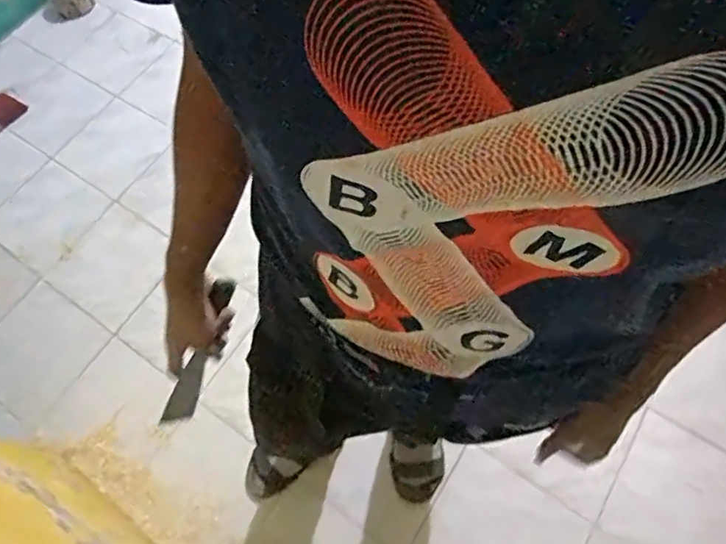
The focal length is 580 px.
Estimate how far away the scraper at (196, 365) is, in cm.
70.5
